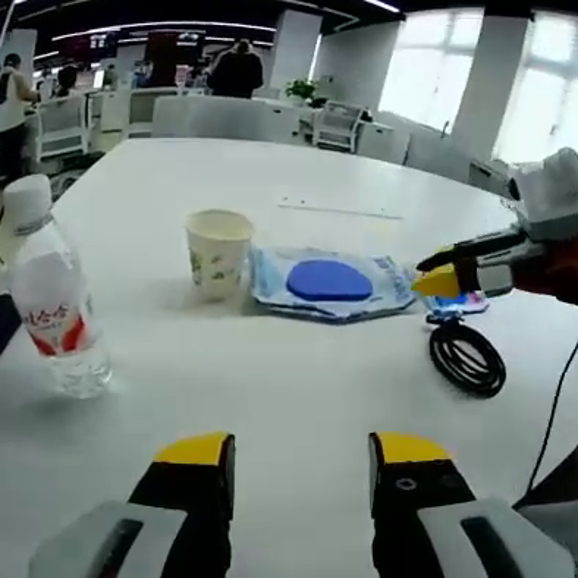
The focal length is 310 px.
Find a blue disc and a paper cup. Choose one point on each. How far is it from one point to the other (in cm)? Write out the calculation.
Blue disc: at (317, 280), depth ≈ 37.5 cm
Paper cup: at (216, 228), depth ≈ 31.4 cm
Offset across the image ≈ 12.2 cm
Depth offset = 37.5 - 31.4 = 6.1 cm
Straight-line distance = √(offset across the image² + depth offset²) = √(12.2² + 6.1²) = 13.6 cm
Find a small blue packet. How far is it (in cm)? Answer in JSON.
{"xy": [383, 280], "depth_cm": 40.2}
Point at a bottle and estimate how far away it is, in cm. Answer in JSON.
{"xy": [47, 279], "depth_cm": 13.1}
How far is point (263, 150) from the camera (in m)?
0.91
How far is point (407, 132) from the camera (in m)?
3.43
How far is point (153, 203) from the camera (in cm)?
48.8
